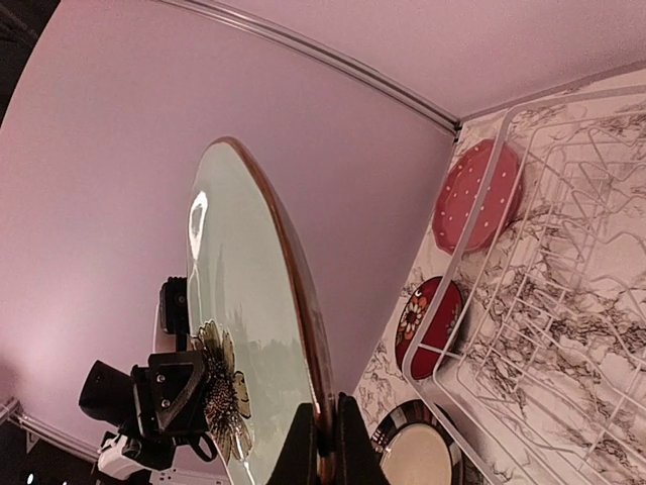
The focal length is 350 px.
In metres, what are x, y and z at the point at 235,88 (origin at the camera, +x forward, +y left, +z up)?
(0.618, 0.153, 0.293)

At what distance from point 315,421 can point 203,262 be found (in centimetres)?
15.2

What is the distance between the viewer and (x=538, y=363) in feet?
0.963

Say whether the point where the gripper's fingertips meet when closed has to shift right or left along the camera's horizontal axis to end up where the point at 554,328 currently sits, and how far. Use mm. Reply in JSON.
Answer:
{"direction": "right", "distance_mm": 246}

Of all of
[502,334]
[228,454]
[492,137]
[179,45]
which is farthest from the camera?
[179,45]

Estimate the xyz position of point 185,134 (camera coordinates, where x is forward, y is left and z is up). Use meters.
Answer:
(0.609, 0.245, 0.199)

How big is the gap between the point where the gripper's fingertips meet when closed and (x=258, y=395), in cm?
7.0

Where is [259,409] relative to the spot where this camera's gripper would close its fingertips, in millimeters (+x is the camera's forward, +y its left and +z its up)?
(60, 28, -30)

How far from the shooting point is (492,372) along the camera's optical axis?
1.151 feet

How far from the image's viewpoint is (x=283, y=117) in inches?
25.22

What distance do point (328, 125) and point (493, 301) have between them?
0.453 metres

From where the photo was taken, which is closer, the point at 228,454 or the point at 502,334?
the point at 228,454

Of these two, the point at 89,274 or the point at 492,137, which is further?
the point at 89,274

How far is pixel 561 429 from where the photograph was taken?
0.757 ft

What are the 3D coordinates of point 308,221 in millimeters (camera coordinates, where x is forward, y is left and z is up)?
(667, 12, 35)

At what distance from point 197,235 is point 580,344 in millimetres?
345

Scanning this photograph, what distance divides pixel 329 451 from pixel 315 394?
0.015m

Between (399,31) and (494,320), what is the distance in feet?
1.488

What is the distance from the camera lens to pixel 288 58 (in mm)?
630

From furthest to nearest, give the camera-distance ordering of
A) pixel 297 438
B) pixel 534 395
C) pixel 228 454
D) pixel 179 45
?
1. pixel 179 45
2. pixel 534 395
3. pixel 228 454
4. pixel 297 438

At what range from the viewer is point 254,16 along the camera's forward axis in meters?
0.587

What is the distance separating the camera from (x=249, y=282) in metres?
0.152

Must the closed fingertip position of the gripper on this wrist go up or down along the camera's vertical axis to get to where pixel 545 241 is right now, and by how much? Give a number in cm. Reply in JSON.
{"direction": "up", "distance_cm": 5.0}

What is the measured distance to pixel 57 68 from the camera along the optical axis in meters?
0.535

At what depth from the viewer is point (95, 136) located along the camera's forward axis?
0.573 m

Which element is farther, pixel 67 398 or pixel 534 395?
pixel 67 398

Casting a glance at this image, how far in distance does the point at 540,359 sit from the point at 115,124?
768 mm
